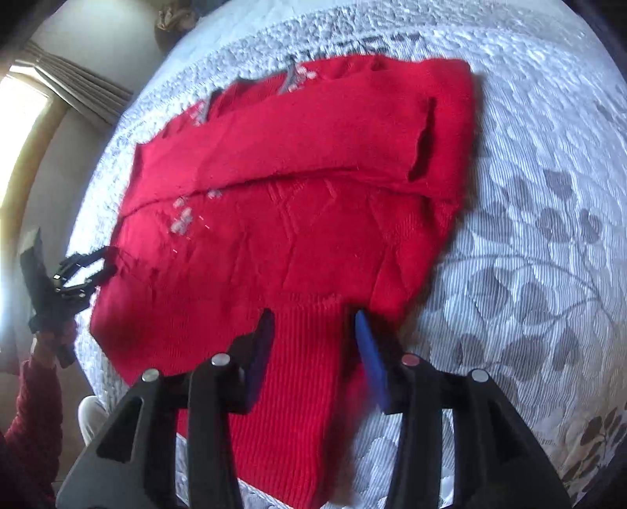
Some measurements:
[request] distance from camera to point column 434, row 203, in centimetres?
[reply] approx. 12.9 centimetres
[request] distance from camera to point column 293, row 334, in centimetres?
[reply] approx. 13.7 centimetres
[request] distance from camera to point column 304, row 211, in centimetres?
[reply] approx. 16.6 centimetres
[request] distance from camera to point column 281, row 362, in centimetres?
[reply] approx. 13.2 centimetres
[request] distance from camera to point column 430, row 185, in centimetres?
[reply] approx. 12.7 centimetres
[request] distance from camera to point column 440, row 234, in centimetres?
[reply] approx. 12.4 centimetres
